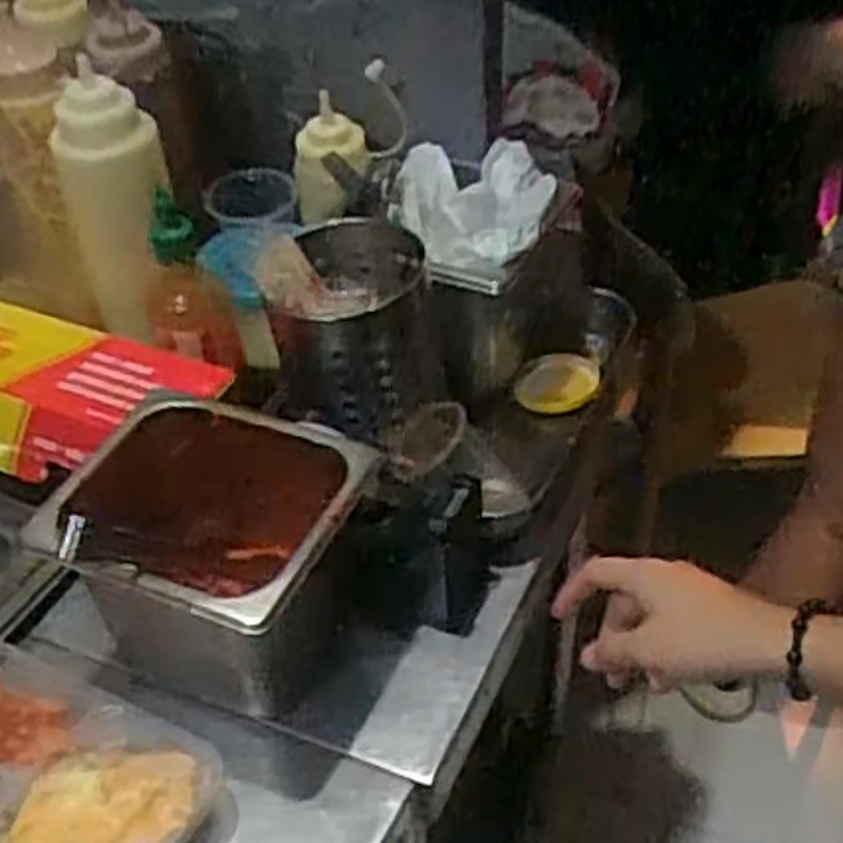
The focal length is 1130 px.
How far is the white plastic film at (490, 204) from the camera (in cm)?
87.8
